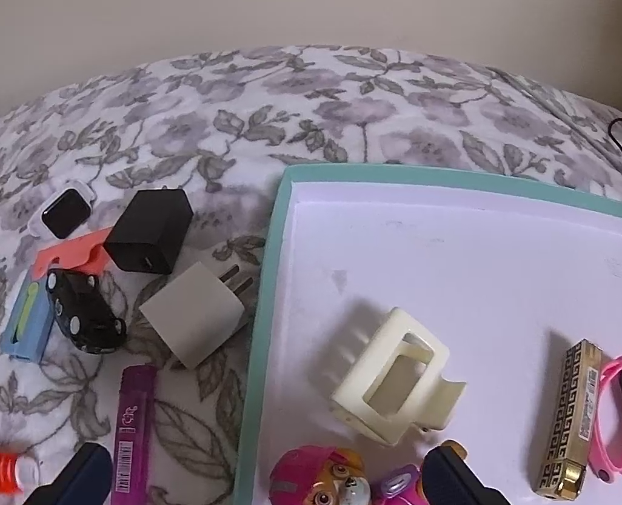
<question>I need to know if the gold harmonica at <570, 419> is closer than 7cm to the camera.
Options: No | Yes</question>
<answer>No</answer>
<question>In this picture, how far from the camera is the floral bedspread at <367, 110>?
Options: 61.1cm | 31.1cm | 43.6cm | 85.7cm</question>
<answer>31.1cm</answer>
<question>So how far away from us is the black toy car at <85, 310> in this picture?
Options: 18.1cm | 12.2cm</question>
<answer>18.1cm</answer>
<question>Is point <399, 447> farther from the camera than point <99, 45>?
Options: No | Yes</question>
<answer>No</answer>
